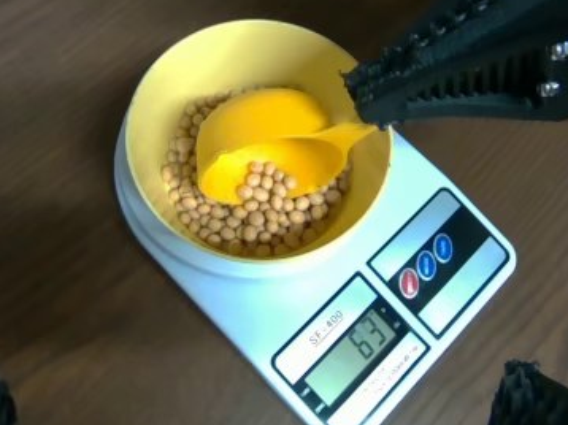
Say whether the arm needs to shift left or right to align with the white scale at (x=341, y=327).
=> right
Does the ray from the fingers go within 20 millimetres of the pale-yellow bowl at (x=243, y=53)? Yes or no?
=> no
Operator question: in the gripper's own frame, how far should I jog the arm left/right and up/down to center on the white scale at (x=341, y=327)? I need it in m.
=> right: 0.045 metres, down: 0.097 metres
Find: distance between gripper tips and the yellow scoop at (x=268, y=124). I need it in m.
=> 0.127 metres
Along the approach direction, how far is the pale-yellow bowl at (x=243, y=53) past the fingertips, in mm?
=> 206 millimetres
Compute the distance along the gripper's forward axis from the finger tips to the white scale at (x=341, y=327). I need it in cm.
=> 14.7 centimetres
